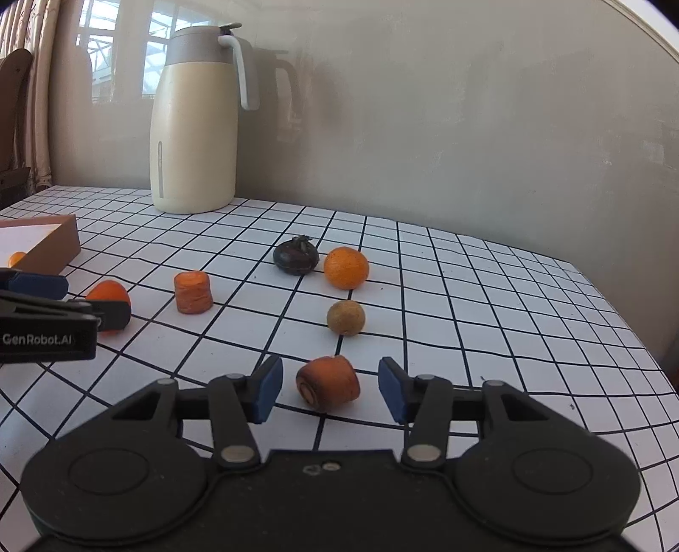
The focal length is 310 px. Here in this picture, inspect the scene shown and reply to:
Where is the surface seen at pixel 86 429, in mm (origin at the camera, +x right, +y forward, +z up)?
(-57, 52, -33)

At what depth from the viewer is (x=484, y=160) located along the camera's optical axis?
0.432 metres

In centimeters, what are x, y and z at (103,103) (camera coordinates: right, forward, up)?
(-49.7, 46.7, 40.2)

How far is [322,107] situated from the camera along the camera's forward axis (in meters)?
0.438

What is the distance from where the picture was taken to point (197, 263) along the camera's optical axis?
11.70 inches

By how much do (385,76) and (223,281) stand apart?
382mm

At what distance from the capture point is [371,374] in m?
0.200

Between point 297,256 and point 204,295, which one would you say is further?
point 297,256

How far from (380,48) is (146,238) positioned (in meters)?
0.428

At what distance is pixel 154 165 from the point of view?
0.376 meters

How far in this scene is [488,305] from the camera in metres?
0.291

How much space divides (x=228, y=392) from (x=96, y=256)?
12.52 inches

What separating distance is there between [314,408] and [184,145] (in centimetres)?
36.8

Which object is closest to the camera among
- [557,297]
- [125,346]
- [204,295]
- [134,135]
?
[125,346]

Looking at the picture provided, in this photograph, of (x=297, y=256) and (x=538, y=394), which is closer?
(x=538, y=394)

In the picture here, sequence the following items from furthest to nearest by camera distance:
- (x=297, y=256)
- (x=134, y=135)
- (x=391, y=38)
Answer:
(x=134, y=135) → (x=391, y=38) → (x=297, y=256)

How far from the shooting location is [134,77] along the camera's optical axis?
43.6 cm

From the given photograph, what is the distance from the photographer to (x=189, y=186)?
386 mm

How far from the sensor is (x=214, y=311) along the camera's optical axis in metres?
0.237

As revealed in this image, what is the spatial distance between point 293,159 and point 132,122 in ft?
1.199

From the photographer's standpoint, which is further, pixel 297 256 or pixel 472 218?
pixel 472 218

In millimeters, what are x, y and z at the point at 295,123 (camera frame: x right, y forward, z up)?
(-57, 455, 262)

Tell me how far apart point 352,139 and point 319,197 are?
11.0cm
